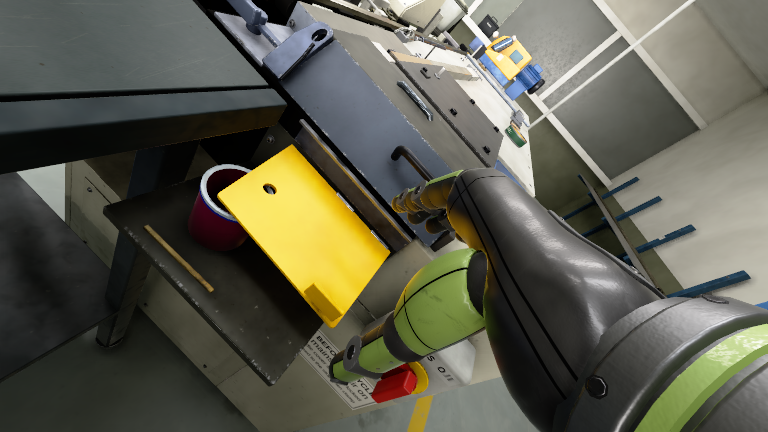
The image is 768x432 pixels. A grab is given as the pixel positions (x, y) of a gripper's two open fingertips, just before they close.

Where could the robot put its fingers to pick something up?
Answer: [[305, 324], [331, 285]]

